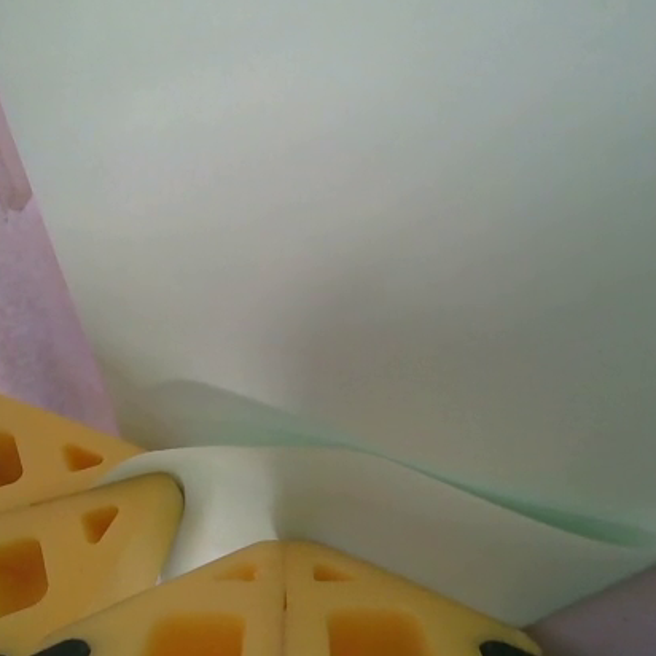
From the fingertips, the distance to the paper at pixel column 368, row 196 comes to 6 centimetres.
